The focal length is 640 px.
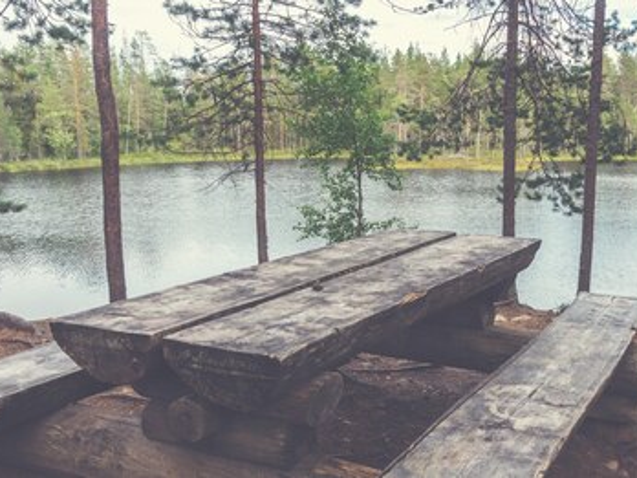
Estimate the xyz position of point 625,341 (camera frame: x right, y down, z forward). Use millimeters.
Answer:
(2030, 683, 3983)

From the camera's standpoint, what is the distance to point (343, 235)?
1901 cm

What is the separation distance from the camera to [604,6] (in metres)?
10.6

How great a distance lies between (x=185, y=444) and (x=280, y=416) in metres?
0.59

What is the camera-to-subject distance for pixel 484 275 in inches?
170

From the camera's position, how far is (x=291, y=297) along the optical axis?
3.53 meters

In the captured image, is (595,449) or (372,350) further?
(372,350)

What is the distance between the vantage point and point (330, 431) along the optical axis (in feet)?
16.5

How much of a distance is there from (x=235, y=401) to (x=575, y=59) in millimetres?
11558

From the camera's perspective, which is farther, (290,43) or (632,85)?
(632,85)

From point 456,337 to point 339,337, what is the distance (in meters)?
2.51

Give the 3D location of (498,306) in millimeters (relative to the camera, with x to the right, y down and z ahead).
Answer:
(3094, 1167, 10617)

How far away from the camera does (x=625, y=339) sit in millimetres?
4019

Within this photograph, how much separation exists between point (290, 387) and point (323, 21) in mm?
12612

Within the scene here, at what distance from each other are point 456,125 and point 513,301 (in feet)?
12.1

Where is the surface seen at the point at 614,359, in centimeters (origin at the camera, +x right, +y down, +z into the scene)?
(177, 73, 361)

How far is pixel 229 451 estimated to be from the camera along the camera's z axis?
3.14 meters

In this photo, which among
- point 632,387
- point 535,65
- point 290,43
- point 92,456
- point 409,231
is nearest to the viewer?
point 92,456

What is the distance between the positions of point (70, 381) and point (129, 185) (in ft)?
154

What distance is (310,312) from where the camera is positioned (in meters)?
3.21

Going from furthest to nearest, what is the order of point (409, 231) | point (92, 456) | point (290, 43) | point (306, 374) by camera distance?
point (290, 43), point (409, 231), point (92, 456), point (306, 374)

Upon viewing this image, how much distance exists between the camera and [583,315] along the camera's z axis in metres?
4.60

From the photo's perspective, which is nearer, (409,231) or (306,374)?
(306,374)
